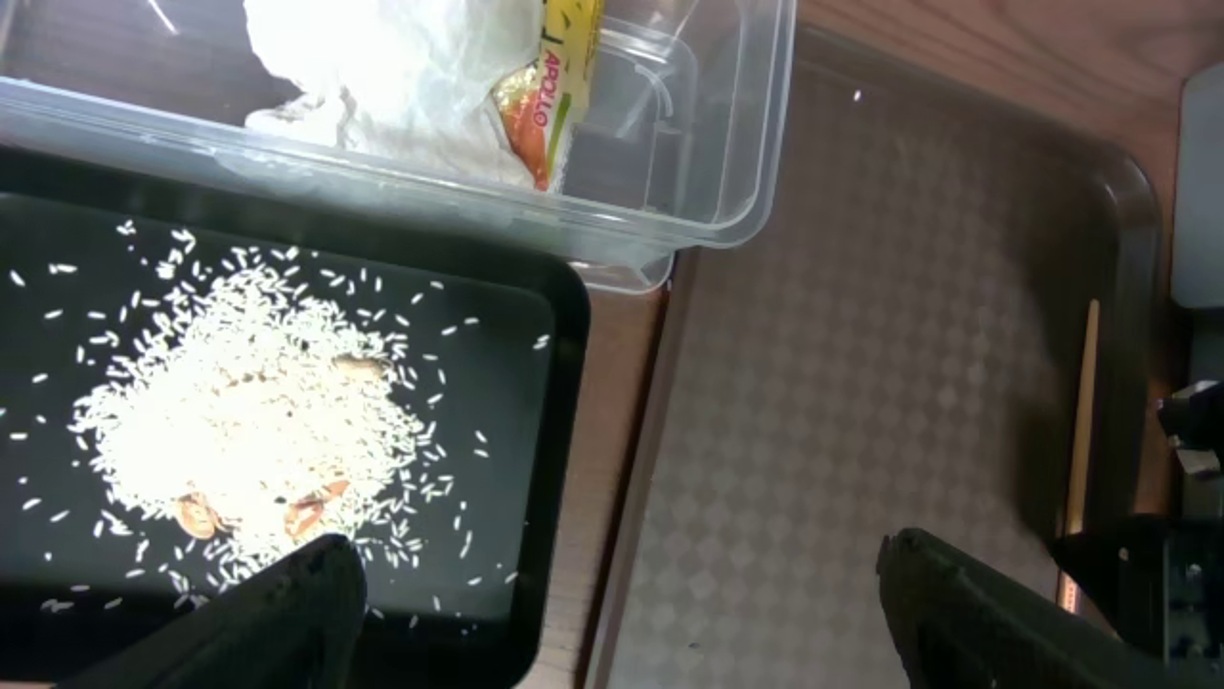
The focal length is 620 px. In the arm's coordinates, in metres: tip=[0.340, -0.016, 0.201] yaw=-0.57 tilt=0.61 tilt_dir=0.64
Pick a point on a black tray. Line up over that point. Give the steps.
Black tray: pixel (65, 200)
Where the gripper would land: (508, 462)
Error right in the picture ~ -0.191 m
Error up in the picture ~ 0.111 m
Picture right, in the arm's axes = (cos(yaw), sin(yaw)) = (cos(-0.57), sin(-0.57)) = (0.842, -0.540)
Picture up, in the arm's axes = (-sin(yaw), cos(yaw)) = (0.540, 0.842)
Move = error right * picture right + error up * picture up = -0.191 * (0.842, -0.540) + 0.111 * (0.540, 0.842) = (-0.101, 0.197) m
Target = tip + move = (0.340, -0.016) + (-0.101, 0.197) = (0.239, 0.181) m
Length of the move = sqrt((-0.101)**2 + 0.197**2) = 0.221 m
Lined up before moving (within 0.02 m)? 0.221 >= 0.02, so no
